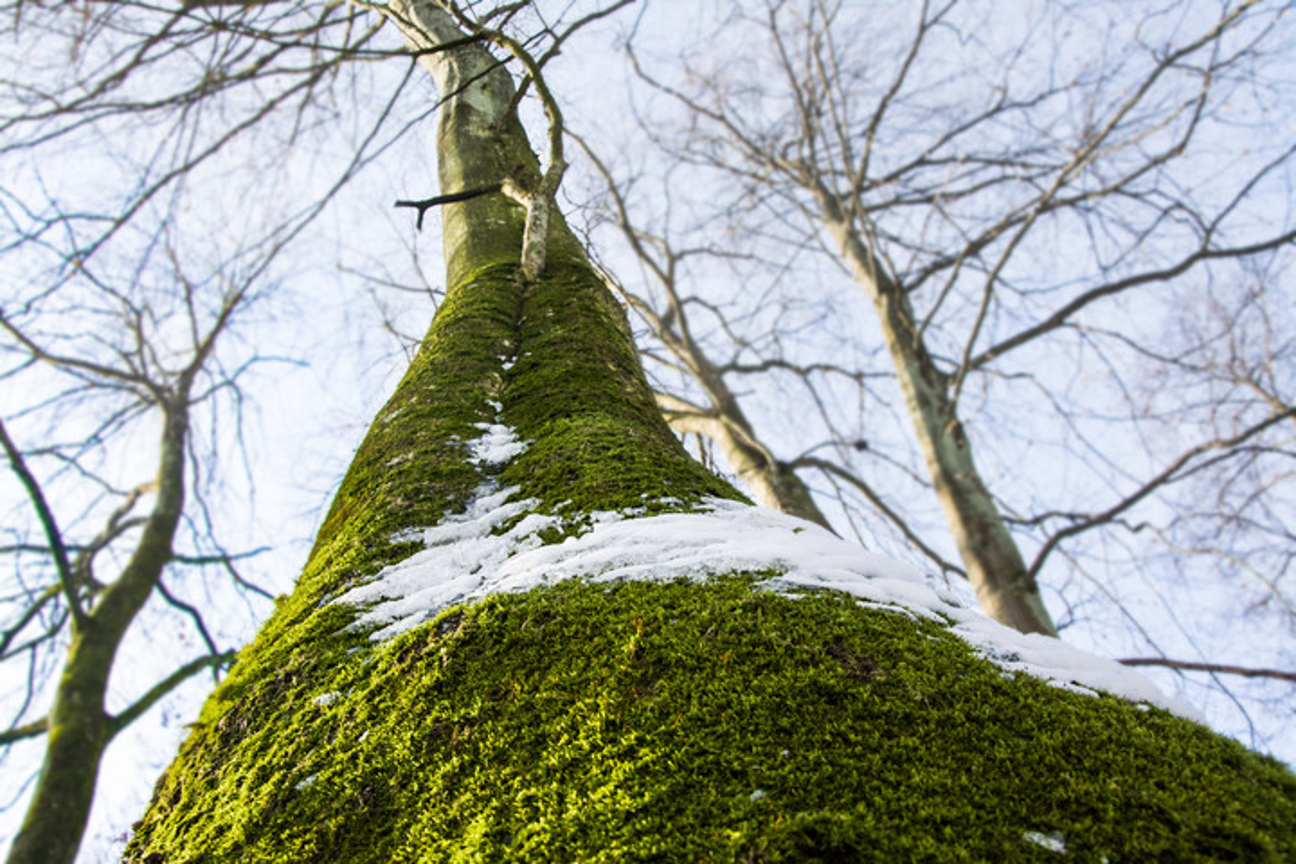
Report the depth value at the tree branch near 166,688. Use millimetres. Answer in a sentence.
The z-distance from the camera to the tree branch near 166,688 is 4484 mm.

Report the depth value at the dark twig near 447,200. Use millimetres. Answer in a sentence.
The z-distance from the camera to the dark twig near 447,200 is 2665 mm.

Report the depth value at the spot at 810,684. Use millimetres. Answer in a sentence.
The z-distance from the camera to the spot at 810,684 is 1163 mm.

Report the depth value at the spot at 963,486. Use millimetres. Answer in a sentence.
The z-distance from the camera to the spot at 963,486 is 3863 mm.

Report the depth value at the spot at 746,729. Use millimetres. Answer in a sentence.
The z-distance from the camera to the spot at 746,729 is 1122 mm.

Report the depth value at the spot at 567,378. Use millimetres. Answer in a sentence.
The z-distance from the camera to the spot at 567,378 is 2091 mm.

